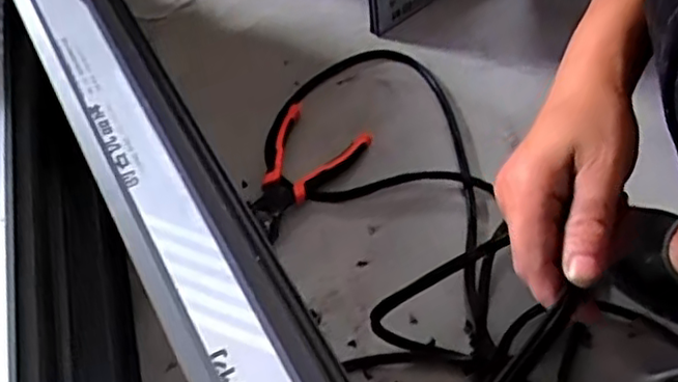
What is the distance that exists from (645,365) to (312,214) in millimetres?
331

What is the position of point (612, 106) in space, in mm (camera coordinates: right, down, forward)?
(137, -42, 346)

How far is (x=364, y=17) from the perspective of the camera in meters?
0.864

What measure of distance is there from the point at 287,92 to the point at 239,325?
0.537 metres

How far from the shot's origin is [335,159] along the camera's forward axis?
2.364 feet

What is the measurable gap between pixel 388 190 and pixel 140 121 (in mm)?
389

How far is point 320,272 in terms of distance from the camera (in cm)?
66.3

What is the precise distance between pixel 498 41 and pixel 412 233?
0.299 meters

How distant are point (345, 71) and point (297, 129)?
113 mm

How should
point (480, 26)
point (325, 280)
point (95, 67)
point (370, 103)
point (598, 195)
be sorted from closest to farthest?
1. point (598, 195)
2. point (95, 67)
3. point (325, 280)
4. point (370, 103)
5. point (480, 26)

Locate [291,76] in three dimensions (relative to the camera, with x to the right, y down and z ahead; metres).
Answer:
(-0.056, -0.136, 0.821)

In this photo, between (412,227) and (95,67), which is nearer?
(95,67)

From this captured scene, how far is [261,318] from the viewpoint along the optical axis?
29.5cm

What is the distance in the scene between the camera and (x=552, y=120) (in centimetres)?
36.0

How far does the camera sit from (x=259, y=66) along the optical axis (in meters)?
0.824

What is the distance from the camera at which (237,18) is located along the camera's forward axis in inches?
35.00

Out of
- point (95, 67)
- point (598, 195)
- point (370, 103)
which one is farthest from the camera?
point (370, 103)

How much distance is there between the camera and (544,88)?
0.800 meters

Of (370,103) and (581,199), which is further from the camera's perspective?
(370,103)

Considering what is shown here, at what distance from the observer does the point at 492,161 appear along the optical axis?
28.57 inches

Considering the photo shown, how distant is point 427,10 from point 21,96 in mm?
521

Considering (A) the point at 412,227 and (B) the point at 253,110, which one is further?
(B) the point at 253,110

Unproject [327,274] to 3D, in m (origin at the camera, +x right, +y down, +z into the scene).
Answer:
(-0.011, 0.080, 0.662)
